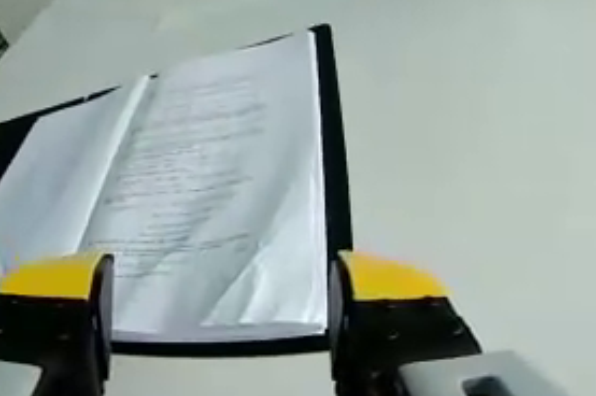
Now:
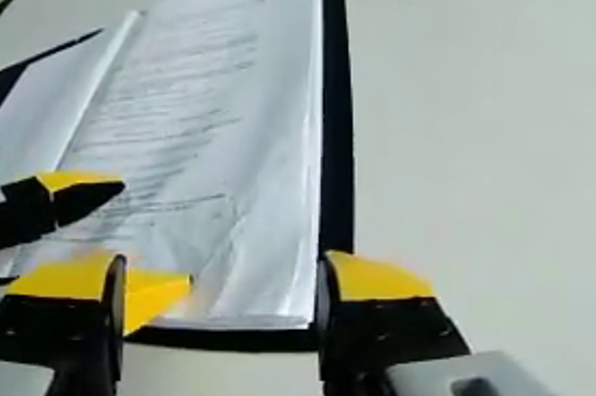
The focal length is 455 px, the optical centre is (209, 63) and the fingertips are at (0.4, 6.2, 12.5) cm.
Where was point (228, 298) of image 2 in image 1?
[254, 310]
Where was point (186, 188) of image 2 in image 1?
[213, 231]
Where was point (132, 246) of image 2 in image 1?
[169, 278]
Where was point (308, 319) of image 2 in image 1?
[324, 325]
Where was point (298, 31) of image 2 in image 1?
[300, 102]
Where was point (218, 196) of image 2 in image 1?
[241, 236]
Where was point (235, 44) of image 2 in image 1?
[246, 112]
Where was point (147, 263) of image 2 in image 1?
[183, 291]
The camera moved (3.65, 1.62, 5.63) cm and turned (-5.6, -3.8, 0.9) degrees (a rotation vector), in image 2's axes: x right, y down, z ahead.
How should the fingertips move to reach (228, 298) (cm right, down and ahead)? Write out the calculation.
Match in image 1: (254, 310)
Lens distortion: too large to triangulate
Depth ~ 16.5 cm
Right of the camera ~ 0.8 cm
Down from the camera ~ 9.4 cm
Offset = (right, down, depth) - fingertips = (0.8, 9.4, 16.5) - (0.4, 6.2, 12.5) = (0.4, 3.2, 4.0) cm
Is that point where the fingertips would close? no
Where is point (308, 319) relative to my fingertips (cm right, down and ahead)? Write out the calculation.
Match in image 1: (324, 325)
Lens distortion: too large to triangulate
Depth ~ 14.8 cm
Right of the camera ~ 3.7 cm
Down from the camera ~ 9.6 cm
Offset = (right, down, depth) - fingertips = (3.7, 9.6, 14.8) - (0.4, 6.2, 12.5) = (3.3, 3.4, 2.3) cm
Is that point where the fingertips would close? no
